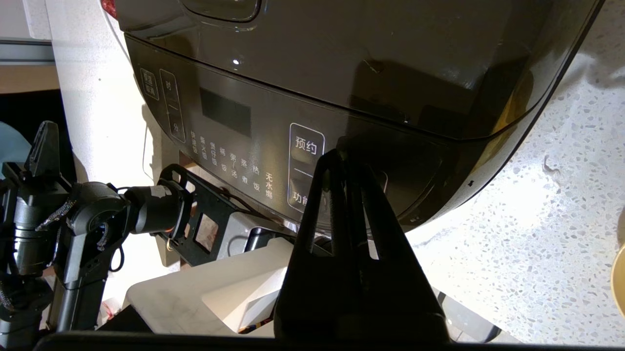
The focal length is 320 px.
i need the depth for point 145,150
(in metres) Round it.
0.69m

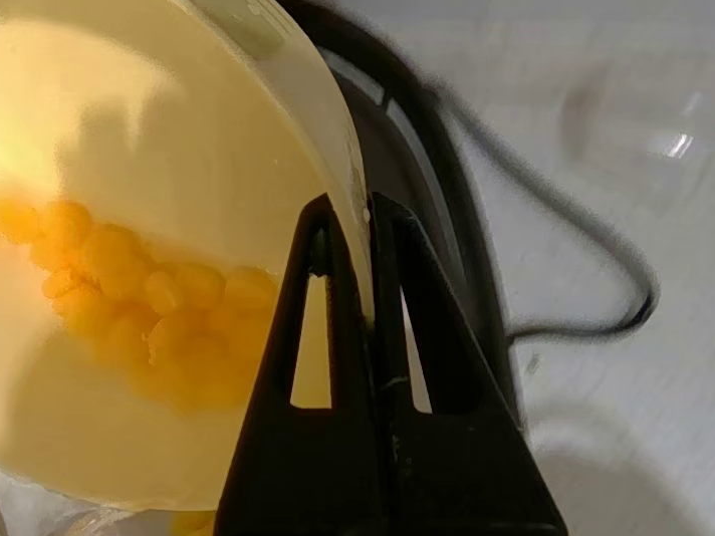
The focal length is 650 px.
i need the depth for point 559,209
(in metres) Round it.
0.40m

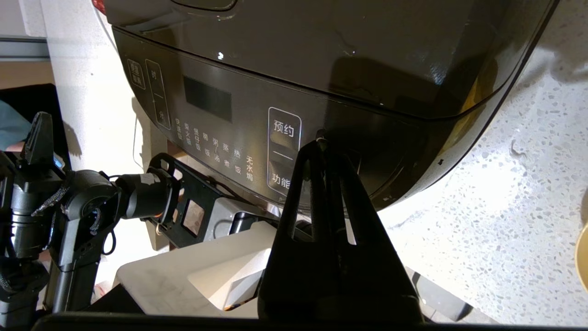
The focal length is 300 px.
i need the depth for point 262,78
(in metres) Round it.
0.13m

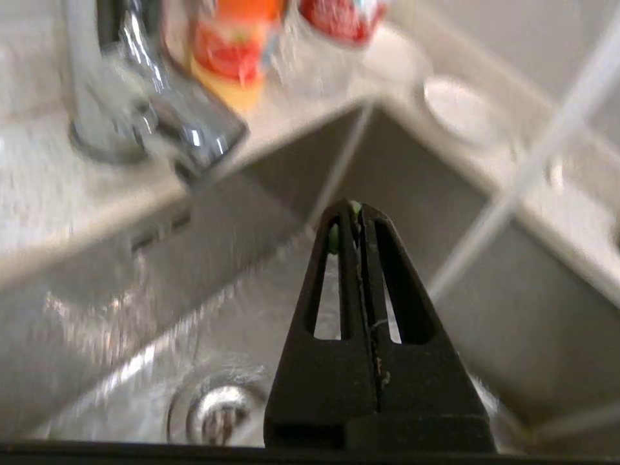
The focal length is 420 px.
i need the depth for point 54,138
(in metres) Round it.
0.30m

